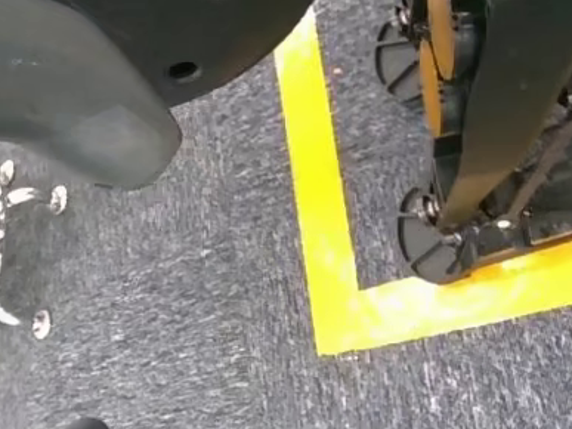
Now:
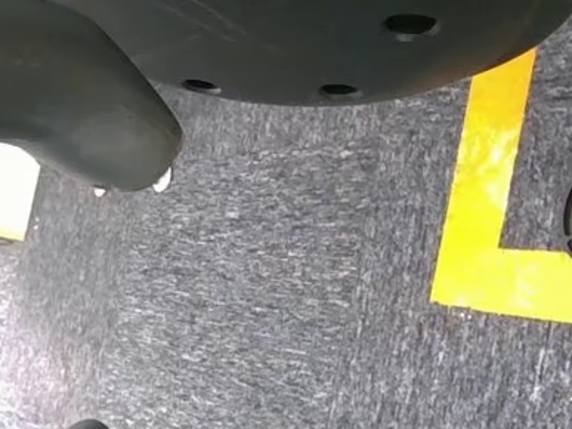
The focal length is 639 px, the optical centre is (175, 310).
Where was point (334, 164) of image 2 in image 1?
[198, 264]
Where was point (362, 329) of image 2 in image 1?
[267, 401]
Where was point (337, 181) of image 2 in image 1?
[205, 277]
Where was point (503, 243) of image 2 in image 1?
[361, 285]
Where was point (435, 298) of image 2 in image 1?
[321, 351]
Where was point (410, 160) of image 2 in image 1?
[261, 241]
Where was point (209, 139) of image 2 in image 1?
[78, 277]
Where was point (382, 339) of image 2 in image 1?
[288, 404]
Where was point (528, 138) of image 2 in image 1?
[351, 195]
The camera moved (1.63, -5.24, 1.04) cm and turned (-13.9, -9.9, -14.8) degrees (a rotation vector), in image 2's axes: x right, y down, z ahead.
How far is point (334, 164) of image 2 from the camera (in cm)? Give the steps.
In image 1: (198, 264)
Lens distortion: small
With the camera's turn undone = (198, 264) rotated by (13.9, 9.9, 14.8) degrees = (346, 124)
Shift in y = 124 - 164 = -40 px
Pixels from centre = 124 - 310 = -186 px
Depth = (focal length * move down - pixels from centre * move ahead) / shift = (639 * (-5.24) - (-186) * 1.04) / (-40) = (-3348.36 - (-193.44)) / (-40) = -3154.92 / (-40) = 78.9 cm
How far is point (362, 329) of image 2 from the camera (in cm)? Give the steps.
In image 1: (267, 401)
Lens distortion: small
With the camera's turn undone = (267, 401) rotated by (13.9, 9.9, 14.8) degrees = (374, 283)
Shift in y = 283 - 329 = -46 px
Pixels from centre = 283 - 310 = -27 px
Depth = (focal length * move down - pixels from centre * move ahead) / shift = (639 * (-5.24) - (-27) * 1.04) / (-46) = (-3348.36 - (-28.08)) / (-46) = -3320.28 / (-46) = 72.2 cm
